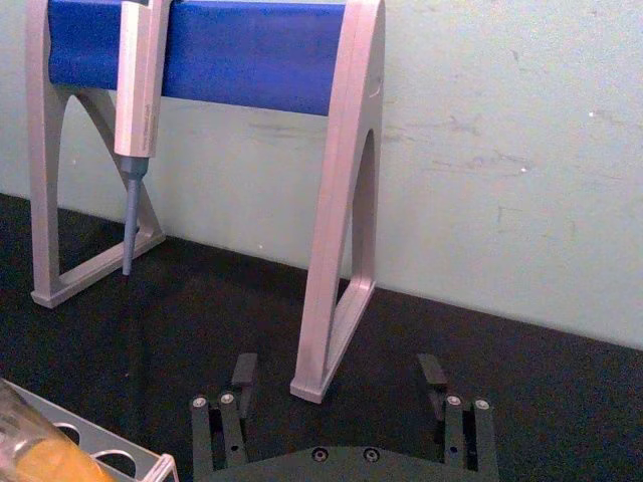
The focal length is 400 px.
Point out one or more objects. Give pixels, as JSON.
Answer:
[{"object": "tube", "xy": [30, 446]}]

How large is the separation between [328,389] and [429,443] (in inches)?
3.25

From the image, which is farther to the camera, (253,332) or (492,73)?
(253,332)

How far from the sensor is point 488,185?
0.360 meters

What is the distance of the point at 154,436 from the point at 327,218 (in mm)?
189

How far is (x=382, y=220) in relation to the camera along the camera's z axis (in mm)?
411

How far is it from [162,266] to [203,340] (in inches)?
5.65

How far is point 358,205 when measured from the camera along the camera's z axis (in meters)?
0.349

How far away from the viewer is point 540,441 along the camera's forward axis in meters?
0.278

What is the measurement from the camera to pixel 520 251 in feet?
1.228

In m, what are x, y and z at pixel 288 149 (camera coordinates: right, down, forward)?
(-0.032, -0.097, 0.416)

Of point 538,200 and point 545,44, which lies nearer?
point 545,44

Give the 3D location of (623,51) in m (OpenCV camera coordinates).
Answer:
(0.223, -0.139, 0.288)

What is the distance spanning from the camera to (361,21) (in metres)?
0.231

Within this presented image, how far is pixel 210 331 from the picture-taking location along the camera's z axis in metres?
0.362

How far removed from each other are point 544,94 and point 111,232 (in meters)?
0.512

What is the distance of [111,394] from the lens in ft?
0.970

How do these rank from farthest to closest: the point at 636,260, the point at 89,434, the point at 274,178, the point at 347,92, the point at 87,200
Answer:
the point at 87,200
the point at 274,178
the point at 636,260
the point at 347,92
the point at 89,434
